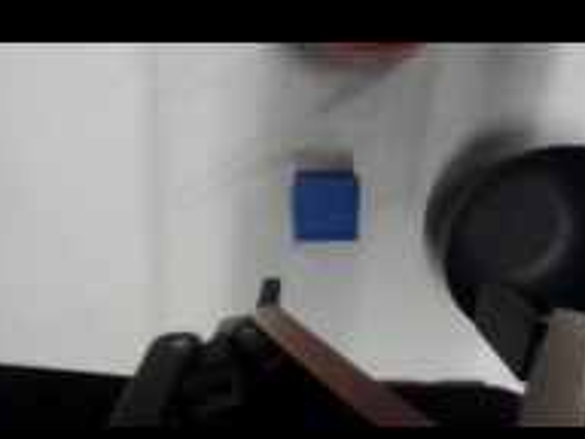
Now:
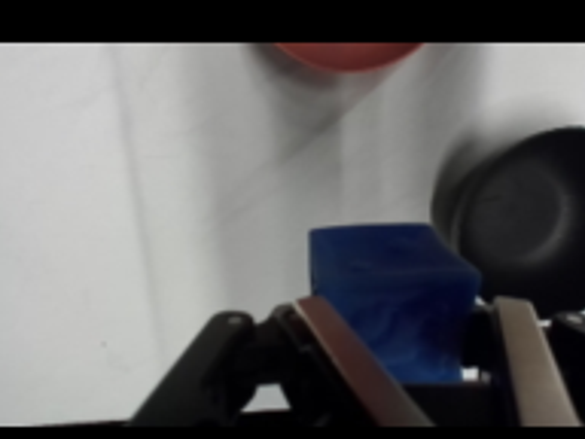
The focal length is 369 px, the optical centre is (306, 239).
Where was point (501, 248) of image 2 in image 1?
[489, 260]
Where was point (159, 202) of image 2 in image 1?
[150, 160]
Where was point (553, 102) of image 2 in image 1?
[569, 118]
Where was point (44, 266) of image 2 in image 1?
[26, 208]
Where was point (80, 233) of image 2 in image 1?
[66, 179]
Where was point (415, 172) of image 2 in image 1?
[415, 169]
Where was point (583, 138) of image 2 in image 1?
out of view
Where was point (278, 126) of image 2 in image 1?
[281, 100]
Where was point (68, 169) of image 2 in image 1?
[61, 112]
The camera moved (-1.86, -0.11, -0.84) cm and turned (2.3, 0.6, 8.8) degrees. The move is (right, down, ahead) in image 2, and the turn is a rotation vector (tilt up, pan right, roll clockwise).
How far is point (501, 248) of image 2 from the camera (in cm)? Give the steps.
Match in image 1: (489, 260)
Lens distortion: small
With the camera's turn undone = (489, 260) rotated by (-2.3, -0.6, -8.8) degrees = (487, 247)
Shift in x = 487 - 501 = -14 px
Pixels from centre = 487 - 306 = 181 px
Depth = (focal length · move right - pixels from centre · move ahead) / shift = (369 · (-1.86) - 181 · (-0.84)) / (-14) = (-686.34 - (-152.04)) / (-14) = -534.3 / (-14) = 38.2 cm
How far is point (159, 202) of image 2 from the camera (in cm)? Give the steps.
Match in image 1: (150, 160)
Lens distortion: small
With the camera's turn undone = (150, 160) rotated by (-2.3, -0.6, -8.8) degrees = (137, 200)
Shift in x = 137 - 159 = -22 px
Pixels from centre = 137 - 306 = -169 px
Depth = (focal length · move right - pixels from centre · move ahead) / shift = (369 · (-1.86) - (-169) · (-0.84)) / (-22) = (-686.34 - 141.96) / (-22) = -828.3 / (-22) = 37.6 cm
